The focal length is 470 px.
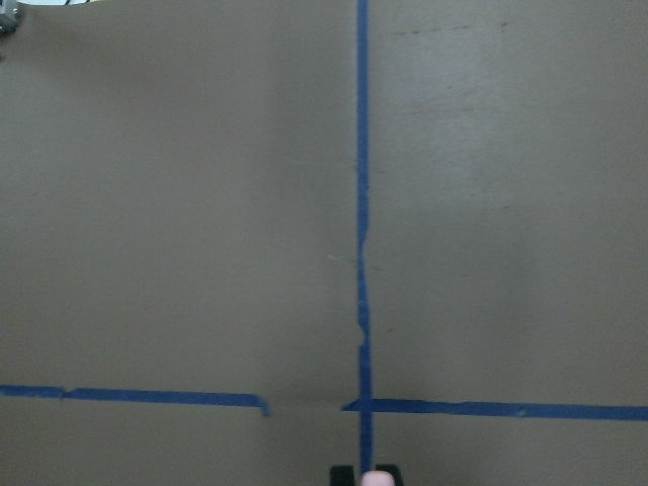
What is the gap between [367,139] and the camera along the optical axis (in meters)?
0.41

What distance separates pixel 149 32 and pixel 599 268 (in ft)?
1.53

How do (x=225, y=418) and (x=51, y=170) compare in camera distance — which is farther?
(x=51, y=170)

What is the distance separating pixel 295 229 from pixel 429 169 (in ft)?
0.41

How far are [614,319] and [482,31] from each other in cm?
26.0

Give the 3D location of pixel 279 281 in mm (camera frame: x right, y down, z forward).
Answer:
(-38, 34, 397)

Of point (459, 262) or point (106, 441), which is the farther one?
point (106, 441)

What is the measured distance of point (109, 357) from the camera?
0.41 metres

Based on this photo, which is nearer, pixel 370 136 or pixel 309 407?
pixel 309 407

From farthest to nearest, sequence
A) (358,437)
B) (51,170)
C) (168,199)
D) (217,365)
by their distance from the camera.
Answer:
(51,170) → (168,199) → (217,365) → (358,437)

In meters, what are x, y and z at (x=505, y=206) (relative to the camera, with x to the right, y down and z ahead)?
(0.145, -0.028, 0.375)

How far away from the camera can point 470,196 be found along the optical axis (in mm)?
381

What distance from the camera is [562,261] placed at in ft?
1.18

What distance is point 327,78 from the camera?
427mm

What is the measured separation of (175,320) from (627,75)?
1.406 feet

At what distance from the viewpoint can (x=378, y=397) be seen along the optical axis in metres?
0.36

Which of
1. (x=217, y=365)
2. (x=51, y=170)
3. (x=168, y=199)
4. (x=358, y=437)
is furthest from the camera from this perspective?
(x=51, y=170)

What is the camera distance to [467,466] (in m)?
0.34

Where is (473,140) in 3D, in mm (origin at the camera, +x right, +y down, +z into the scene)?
(123, -84, 390)

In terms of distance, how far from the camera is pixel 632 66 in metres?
0.38

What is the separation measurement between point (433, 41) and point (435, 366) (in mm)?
280

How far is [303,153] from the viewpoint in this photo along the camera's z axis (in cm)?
41.6

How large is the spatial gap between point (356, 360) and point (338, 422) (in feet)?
0.16
